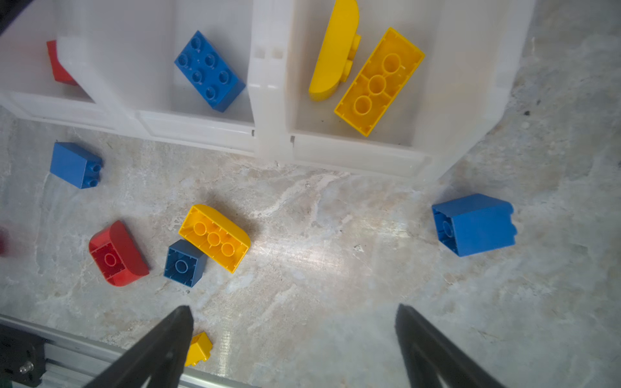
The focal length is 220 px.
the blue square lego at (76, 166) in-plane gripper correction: left 0.224 m, up 0.014 m
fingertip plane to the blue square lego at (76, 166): 0.141 m
